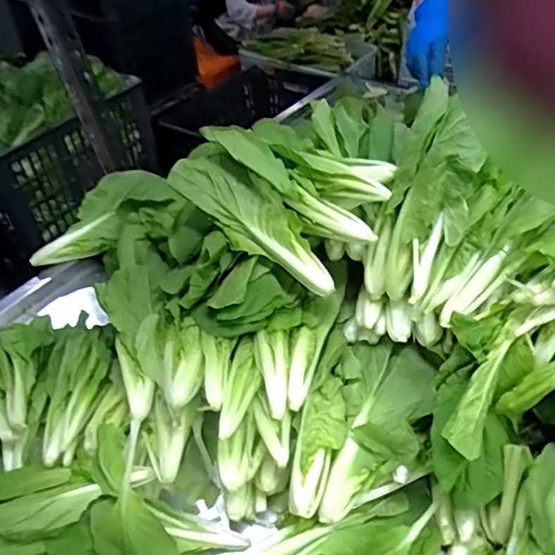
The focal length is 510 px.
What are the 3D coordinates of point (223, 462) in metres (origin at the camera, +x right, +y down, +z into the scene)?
(-0.046, 0.156, 0.431)

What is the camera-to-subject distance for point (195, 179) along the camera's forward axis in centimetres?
52.2

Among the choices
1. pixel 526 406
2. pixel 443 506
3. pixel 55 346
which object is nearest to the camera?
pixel 526 406

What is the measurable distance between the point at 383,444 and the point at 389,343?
95 mm

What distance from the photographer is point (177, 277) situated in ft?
1.80

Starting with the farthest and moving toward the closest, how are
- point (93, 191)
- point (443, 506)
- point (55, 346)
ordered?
point (93, 191) > point (55, 346) > point (443, 506)

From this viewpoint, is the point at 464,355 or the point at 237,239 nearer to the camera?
the point at 464,355

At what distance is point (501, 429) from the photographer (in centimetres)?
40.8

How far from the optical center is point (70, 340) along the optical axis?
0.56 meters

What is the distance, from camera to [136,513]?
399 millimetres

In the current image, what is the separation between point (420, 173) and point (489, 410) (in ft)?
0.64

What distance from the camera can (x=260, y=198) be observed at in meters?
0.48

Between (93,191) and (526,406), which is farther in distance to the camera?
(93,191)

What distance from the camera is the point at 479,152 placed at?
39.5 centimetres

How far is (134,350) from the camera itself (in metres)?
0.50

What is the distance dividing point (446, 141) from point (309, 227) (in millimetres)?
137

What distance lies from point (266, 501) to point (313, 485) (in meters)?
0.06

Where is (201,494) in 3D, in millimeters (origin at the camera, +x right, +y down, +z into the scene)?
(-70, 198, 466)

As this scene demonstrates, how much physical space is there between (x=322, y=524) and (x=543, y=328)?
0.24 m

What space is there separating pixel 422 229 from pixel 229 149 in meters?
0.20

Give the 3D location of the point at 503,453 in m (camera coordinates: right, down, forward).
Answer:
(0.178, 0.139, 0.402)

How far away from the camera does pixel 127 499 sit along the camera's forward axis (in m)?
0.41

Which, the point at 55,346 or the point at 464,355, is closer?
the point at 464,355
